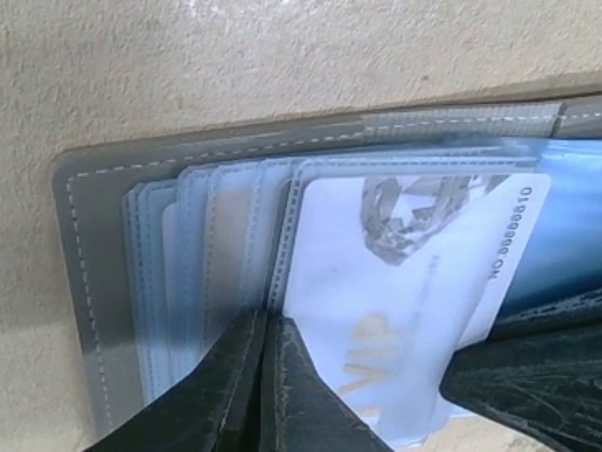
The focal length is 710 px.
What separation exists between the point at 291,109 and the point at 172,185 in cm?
2.6

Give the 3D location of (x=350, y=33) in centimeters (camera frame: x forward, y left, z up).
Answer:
(12.5, -0.9, 3.4)

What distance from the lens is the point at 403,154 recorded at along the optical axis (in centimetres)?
13.8

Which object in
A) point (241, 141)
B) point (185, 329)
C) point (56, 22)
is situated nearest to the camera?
point (56, 22)

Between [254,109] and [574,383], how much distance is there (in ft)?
0.325

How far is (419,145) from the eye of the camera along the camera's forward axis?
0.463 ft

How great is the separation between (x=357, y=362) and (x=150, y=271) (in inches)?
2.18

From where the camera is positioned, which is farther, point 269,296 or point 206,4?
point 269,296

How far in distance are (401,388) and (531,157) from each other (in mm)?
66

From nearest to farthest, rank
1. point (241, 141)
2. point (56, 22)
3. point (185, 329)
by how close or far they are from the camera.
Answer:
point (56, 22), point (241, 141), point (185, 329)

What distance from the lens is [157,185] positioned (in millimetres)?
128

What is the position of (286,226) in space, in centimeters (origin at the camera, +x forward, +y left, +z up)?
(14.0, 0.3, 0.0)

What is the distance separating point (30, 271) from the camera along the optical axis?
0.436 ft

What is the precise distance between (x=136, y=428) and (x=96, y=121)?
5.4 centimetres

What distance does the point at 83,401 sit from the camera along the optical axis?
16.0cm

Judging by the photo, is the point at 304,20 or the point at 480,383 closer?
the point at 304,20

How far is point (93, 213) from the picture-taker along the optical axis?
0.422 feet

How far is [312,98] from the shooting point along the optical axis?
13.1cm

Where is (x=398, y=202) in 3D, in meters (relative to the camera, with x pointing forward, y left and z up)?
(0.142, -0.020, 0.005)

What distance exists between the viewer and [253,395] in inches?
4.49

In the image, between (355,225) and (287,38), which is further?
(355,225)

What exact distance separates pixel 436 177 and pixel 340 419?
6.4 centimetres

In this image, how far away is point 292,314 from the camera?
152mm
